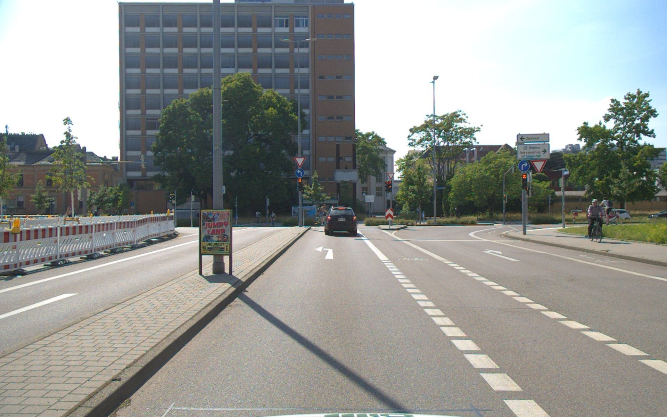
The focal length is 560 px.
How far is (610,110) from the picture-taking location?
7279 cm

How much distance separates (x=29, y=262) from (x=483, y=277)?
1138cm

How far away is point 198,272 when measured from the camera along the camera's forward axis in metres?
11.5

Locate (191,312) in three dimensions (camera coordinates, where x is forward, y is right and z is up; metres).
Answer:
(7.34, -1.93, -1.34)

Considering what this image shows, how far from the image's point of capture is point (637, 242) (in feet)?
71.0

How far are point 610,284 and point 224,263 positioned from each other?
8.39m

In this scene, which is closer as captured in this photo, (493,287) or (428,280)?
(493,287)

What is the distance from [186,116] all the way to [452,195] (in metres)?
36.2

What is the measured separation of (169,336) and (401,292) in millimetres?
5184

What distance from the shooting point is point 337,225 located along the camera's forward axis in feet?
96.5

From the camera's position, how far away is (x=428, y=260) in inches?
642

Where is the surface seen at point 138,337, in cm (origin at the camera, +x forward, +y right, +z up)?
(598, -214, -135)

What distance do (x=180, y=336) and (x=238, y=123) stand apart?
71.0 meters

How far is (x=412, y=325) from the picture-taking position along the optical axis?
7300mm

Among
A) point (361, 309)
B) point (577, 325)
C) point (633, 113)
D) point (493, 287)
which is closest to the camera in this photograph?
point (577, 325)

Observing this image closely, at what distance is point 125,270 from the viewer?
13661 millimetres

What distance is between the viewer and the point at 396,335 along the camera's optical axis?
674cm

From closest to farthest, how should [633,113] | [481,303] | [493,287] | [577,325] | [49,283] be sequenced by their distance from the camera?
[577,325] < [481,303] < [493,287] < [49,283] < [633,113]

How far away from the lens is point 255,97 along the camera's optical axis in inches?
2996

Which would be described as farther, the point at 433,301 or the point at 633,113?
the point at 633,113

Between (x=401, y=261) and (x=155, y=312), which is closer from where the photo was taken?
(x=155, y=312)

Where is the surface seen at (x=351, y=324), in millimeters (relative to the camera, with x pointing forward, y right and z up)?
(7346, 164, -1482)

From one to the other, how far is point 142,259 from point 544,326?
12885 millimetres
